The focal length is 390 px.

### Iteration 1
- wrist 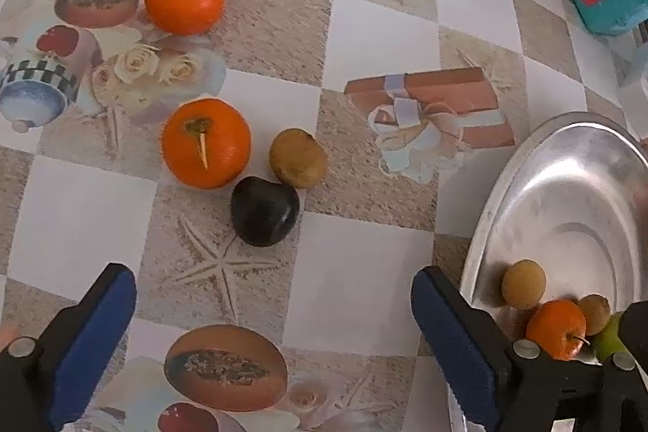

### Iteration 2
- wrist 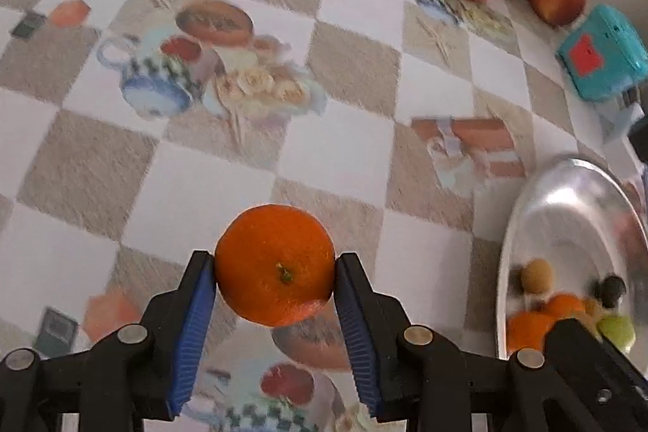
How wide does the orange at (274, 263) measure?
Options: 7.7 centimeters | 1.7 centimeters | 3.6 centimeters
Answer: 3.6 centimeters
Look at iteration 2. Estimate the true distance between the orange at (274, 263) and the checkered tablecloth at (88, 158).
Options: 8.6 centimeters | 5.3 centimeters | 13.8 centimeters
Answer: 13.8 centimeters
